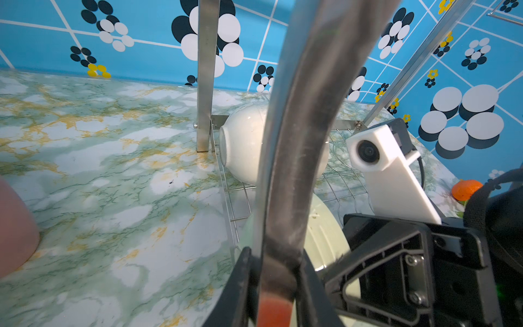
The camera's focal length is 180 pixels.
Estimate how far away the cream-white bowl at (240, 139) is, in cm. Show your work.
True size: about 8.8 cm
Edge pixels: (235, 176), (245, 105)
Size in pixels = sqrt((245 - 235)^2 + (176 - 105)^2) = 72 px
Depth = focal length * true size / size in pixels = 180 * 8.8 / 72 = 22.0 cm
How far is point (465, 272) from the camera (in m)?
0.115
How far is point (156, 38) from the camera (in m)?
0.401
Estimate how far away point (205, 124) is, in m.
0.302
